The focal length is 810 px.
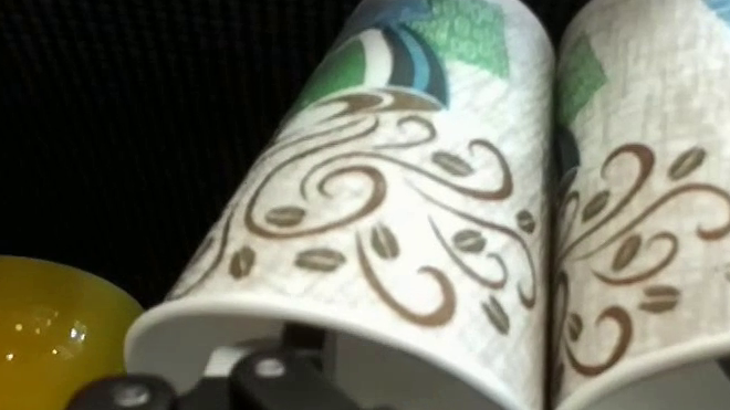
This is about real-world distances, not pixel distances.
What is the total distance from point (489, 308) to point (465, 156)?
33 mm

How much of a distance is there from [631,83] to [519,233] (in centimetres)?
4.6

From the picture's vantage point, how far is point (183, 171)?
11.26 inches

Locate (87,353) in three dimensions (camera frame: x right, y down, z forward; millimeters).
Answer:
(-121, 65, 357)

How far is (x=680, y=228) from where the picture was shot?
0.438 ft

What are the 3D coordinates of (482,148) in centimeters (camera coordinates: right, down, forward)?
(2.3, -1.1, 15.6)

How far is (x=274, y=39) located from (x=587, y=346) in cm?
13.6

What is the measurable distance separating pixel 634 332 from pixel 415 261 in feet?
0.12

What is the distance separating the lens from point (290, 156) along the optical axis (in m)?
0.15

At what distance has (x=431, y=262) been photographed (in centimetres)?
13.0

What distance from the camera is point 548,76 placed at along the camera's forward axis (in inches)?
7.90

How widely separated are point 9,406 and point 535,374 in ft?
0.92

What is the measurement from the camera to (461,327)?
0.12 m

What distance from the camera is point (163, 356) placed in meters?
0.15

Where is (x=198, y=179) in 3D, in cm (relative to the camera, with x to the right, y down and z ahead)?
(-5.9, -0.9, 28.9)

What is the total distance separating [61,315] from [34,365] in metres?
0.02

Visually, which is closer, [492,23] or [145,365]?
[145,365]

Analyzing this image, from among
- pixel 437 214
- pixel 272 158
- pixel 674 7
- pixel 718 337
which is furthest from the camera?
pixel 674 7

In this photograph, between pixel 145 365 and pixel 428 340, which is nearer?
pixel 428 340

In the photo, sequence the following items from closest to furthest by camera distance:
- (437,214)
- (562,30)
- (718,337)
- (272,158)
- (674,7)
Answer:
(718,337), (437,214), (272,158), (674,7), (562,30)

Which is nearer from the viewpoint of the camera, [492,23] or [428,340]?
[428,340]

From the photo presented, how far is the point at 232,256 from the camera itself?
13.4 cm

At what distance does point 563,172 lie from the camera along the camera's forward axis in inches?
6.76
